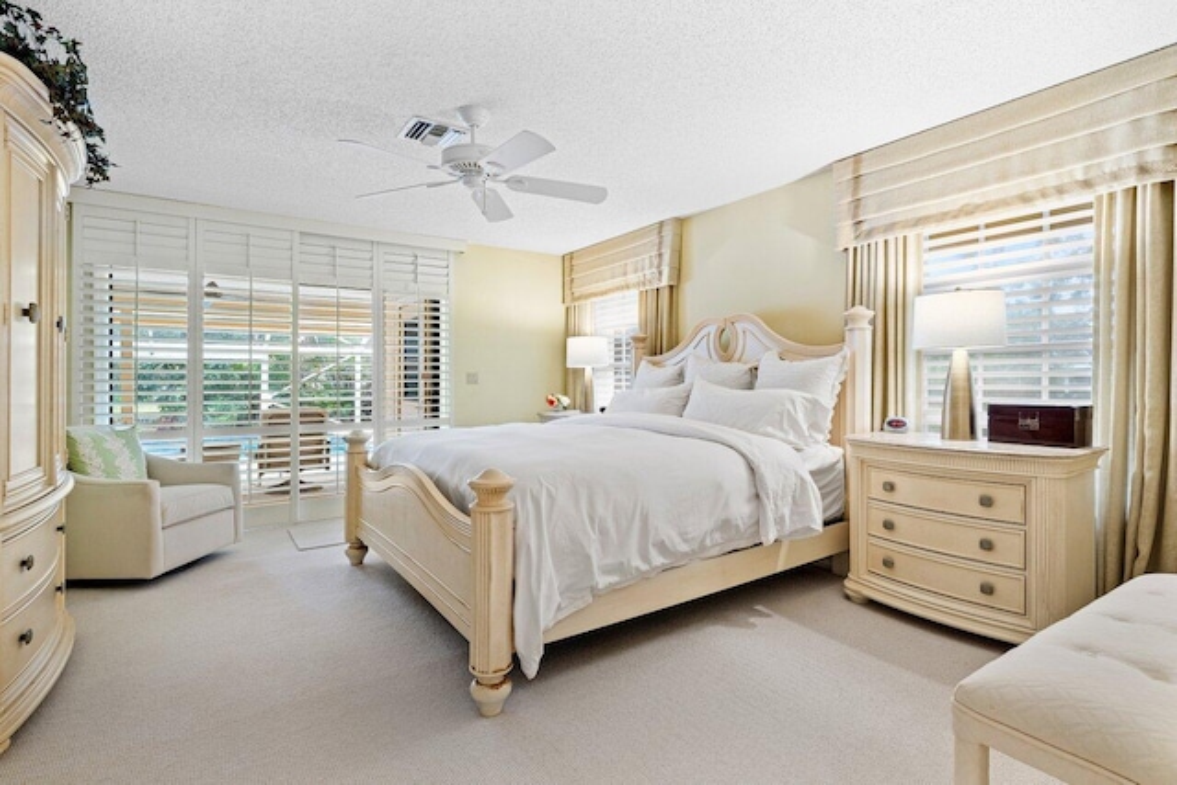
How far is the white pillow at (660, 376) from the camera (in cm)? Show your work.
Edges: (635, 374), (683, 377)
Actual size ≈ 37.2 cm
Size in the image = √((683 - 635)² + (377 - 374)²) = 48 px
Focal length ≈ 590 px
Distance = focal length · actual size / size in the image = 590 · 37.2 / 48 = 457.2 cm
